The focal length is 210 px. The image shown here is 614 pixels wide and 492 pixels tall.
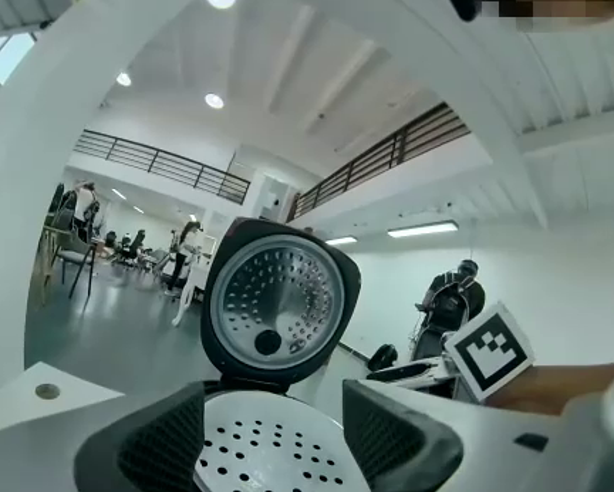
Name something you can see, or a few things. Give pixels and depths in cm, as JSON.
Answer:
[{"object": "tray", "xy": [275, 460], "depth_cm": 19.1}]

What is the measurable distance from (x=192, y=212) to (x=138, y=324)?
428.3cm

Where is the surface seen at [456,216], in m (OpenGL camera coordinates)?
(2.181, 0.476, -2.901)

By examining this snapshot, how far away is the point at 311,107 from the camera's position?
541.0cm

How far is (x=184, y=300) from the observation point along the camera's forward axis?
7.340 feet

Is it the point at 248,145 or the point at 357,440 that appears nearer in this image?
the point at 357,440

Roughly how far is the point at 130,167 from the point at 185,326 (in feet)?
16.753

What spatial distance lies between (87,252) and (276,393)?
2736 millimetres

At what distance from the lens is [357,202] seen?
3529mm

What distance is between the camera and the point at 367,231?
14.728 ft

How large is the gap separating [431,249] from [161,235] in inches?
242.81

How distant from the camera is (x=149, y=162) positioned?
4880 mm

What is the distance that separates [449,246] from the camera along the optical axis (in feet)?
9.953

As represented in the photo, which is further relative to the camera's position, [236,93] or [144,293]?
[236,93]

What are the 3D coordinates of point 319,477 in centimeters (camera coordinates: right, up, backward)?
(2.7, -28.8, -17.9)

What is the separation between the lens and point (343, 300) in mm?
375

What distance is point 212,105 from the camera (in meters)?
5.131

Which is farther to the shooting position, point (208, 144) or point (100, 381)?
point (208, 144)
